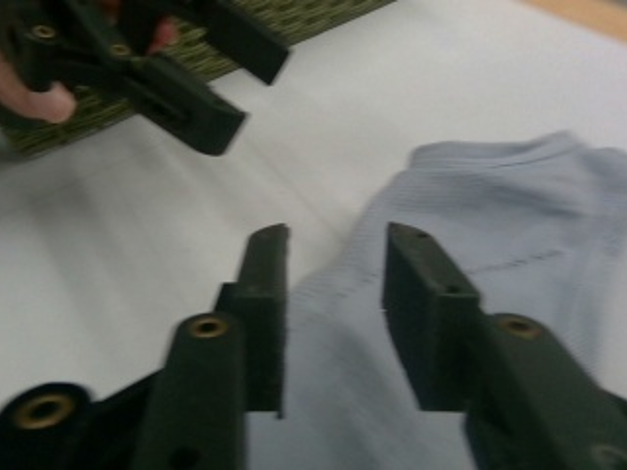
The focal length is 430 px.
<question>I wonder if the surface at (496, 355) is further away from the camera than the surface at (218, 47).</question>
<answer>No.</answer>
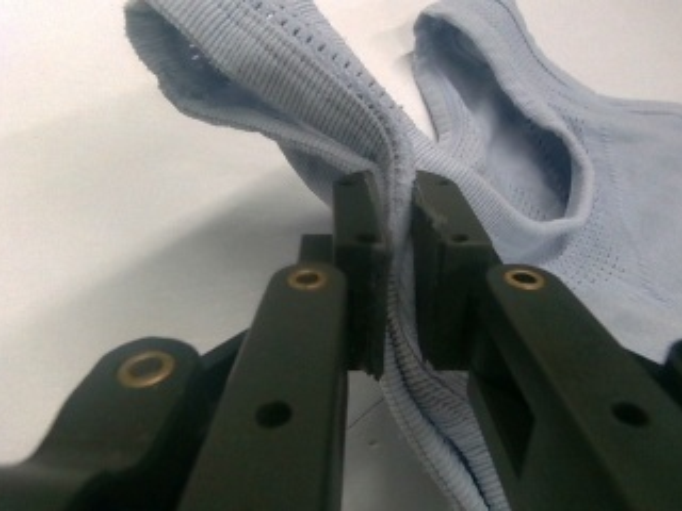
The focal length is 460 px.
<question>I wonder if the surface at (258, 254) is further away from the camera than the surface at (135, 328).</question>
<answer>Yes.</answer>
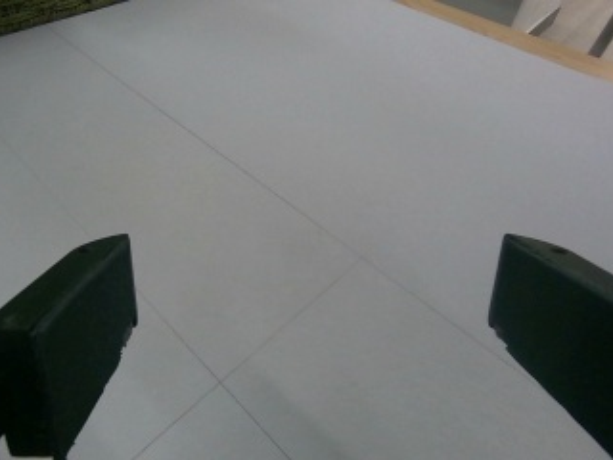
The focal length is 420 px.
<question>I wonder if the surface at (418, 58) is further away from the camera than the surface at (81, 173).</question>
<answer>Yes.</answer>
